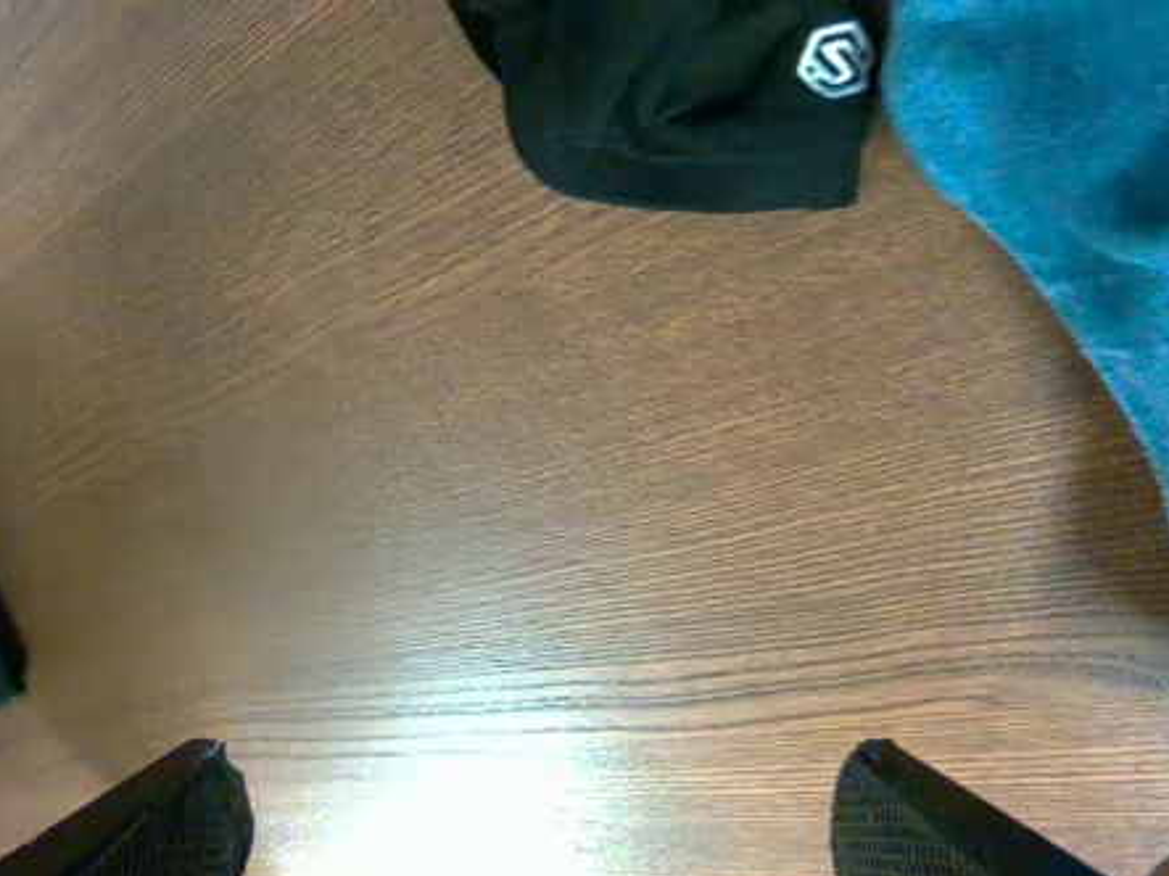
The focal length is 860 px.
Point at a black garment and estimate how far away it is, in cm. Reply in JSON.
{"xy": [687, 101], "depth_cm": 22.2}
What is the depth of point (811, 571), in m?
0.27
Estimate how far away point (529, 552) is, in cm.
31.4
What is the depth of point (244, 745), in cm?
44.0
